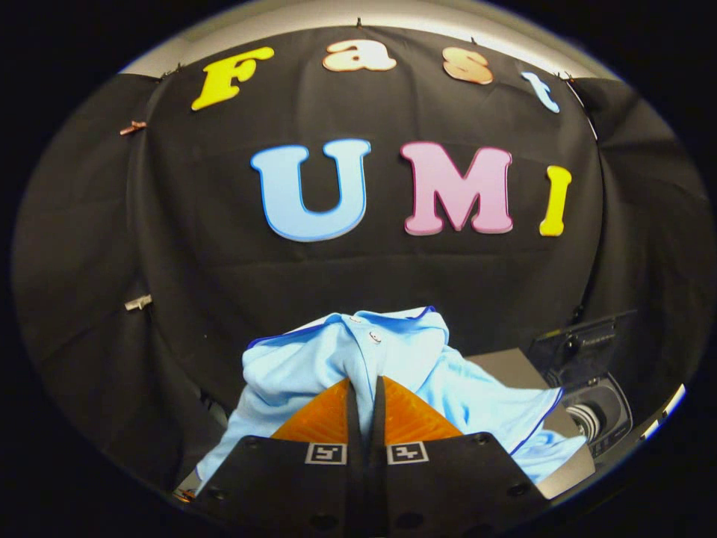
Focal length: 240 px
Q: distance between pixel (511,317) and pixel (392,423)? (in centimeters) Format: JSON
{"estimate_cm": 88.8}
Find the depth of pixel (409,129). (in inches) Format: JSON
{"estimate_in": 22.7}
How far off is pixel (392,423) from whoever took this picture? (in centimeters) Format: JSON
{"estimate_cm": 8.3}
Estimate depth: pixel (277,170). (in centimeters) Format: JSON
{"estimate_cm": 59.1}
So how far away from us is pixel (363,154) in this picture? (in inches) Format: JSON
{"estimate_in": 23.5}
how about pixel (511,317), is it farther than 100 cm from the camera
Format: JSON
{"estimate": false}
